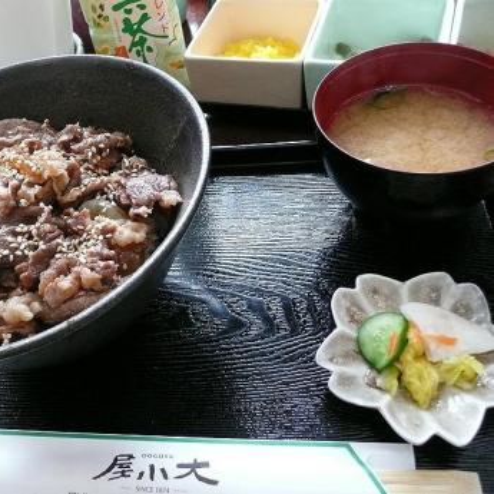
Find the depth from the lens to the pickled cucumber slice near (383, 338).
48.7cm.

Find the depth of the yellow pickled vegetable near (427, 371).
47.3cm.

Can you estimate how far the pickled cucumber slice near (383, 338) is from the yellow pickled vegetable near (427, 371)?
My estimate is 2.8cm.

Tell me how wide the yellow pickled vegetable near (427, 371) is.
It's about 5.3cm across.

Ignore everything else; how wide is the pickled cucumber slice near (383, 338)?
About 3.0cm.

